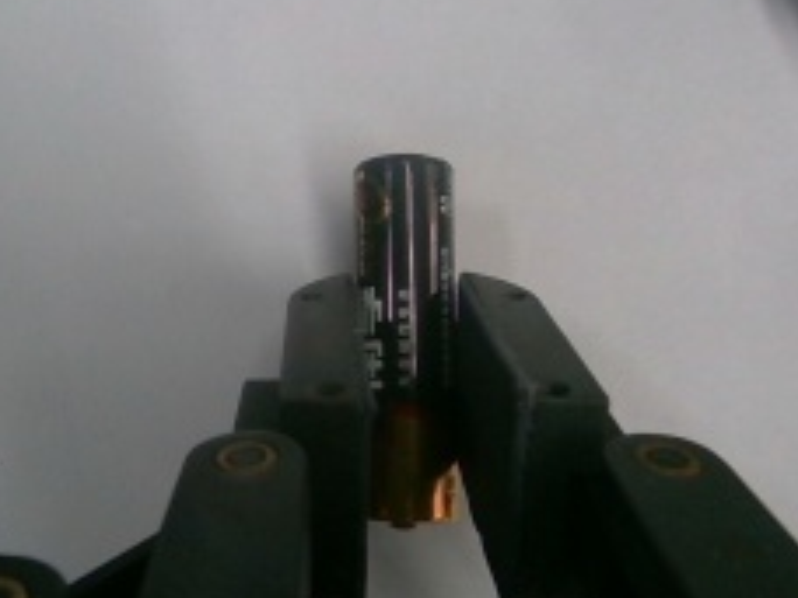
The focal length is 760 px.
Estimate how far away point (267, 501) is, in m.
0.064
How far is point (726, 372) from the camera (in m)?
0.120
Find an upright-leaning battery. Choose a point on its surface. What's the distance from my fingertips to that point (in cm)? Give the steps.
Where the fingertips would meet: pixel (394, 351), depth ≈ 11.2 cm
Upright-leaning battery: pixel (404, 183), depth ≈ 9.4 cm
Ahead = object depth − fingertip depth = 9.4 − 11.2 = -1.8 cm
Right of the fingertips ≈ 0.0 cm
Down from the fingertips ≈ -2.2 cm
Straight-line distance = √(ahead² + right² + down²) = √((-1.8)² + 0.0² + (-2.2)²) = 2.8 cm
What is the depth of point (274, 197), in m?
0.125
